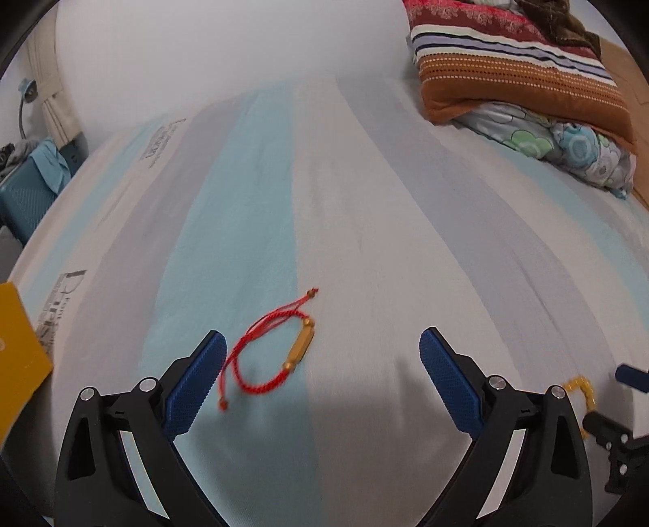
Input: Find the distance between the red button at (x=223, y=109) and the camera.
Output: I can't spot any red button.
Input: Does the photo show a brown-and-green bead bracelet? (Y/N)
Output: N
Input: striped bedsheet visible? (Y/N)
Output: Y
